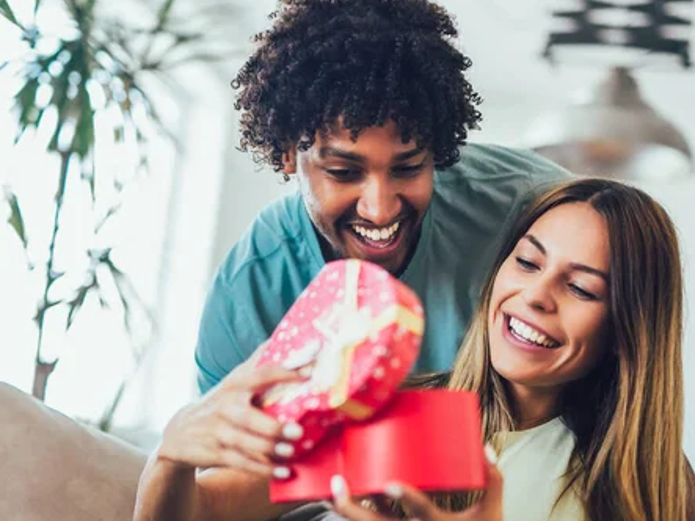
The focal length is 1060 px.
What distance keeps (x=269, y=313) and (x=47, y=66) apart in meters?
0.86

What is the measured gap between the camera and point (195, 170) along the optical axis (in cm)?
405

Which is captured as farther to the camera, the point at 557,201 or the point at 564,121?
the point at 564,121

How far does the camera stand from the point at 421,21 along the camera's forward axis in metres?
1.57

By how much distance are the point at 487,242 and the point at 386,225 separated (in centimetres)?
28

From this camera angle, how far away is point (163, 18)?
2.36 metres

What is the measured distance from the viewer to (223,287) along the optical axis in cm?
174

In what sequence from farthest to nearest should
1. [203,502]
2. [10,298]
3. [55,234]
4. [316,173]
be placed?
[10,298] → [55,234] → [316,173] → [203,502]

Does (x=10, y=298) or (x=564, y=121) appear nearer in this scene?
(x=564, y=121)

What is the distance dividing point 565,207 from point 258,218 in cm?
58

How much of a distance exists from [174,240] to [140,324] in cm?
64

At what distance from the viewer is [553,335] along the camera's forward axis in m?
1.32

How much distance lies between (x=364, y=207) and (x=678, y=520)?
555mm

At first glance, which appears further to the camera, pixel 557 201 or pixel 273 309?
pixel 273 309

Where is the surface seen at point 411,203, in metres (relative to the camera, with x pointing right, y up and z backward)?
(0.09, 0.08, -1.45)

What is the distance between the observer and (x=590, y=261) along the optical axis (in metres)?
1.35

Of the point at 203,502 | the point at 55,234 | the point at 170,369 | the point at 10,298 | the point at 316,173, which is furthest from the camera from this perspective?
the point at 170,369

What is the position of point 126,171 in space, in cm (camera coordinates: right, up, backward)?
(-66, 26, -314)

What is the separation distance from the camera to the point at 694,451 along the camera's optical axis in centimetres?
412

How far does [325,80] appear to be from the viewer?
1.47 m

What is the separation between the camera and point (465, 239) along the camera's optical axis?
1.66m

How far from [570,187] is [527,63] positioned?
114 inches

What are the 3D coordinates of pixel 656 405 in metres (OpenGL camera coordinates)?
(0.39, -0.19, -1.36)
